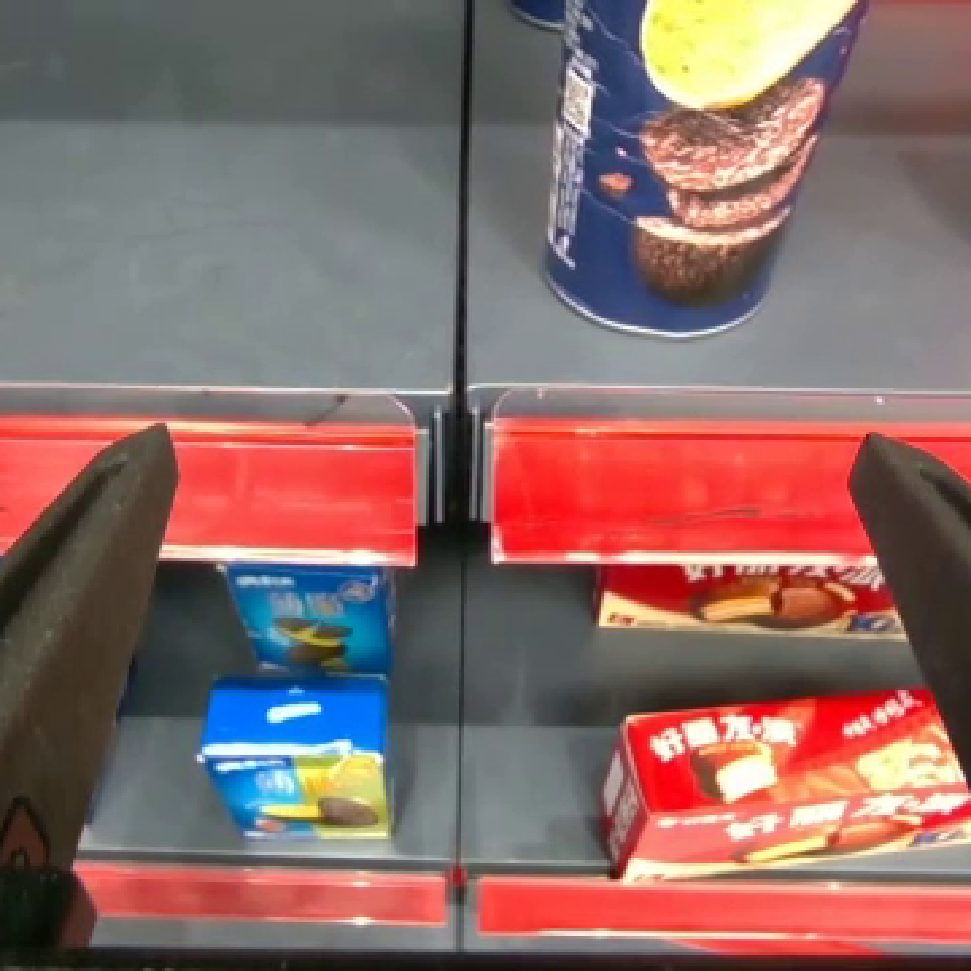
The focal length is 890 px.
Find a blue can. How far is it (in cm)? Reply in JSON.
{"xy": [697, 84], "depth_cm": 19.2}
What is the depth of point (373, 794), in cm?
48.7
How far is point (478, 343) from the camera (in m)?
0.24
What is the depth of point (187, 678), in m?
0.59
